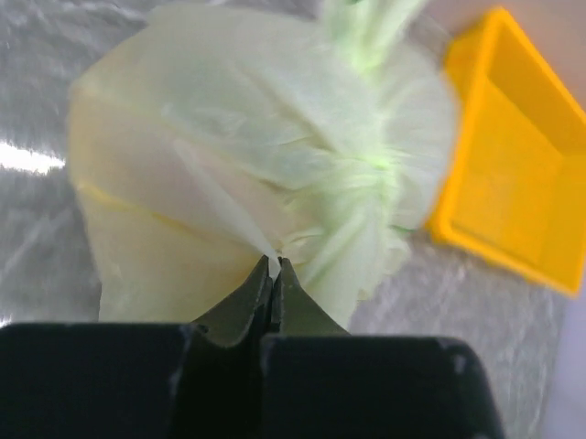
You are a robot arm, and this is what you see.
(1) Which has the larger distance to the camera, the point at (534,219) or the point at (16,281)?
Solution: The point at (534,219)
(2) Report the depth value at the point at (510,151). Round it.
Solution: 51 centimeters
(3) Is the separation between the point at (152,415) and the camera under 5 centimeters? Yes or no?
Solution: Yes
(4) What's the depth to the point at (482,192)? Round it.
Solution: 48 centimeters
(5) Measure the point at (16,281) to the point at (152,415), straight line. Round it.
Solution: 24 centimeters
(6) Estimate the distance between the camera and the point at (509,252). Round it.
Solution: 53 centimeters
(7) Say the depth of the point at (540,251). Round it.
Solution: 58 centimeters
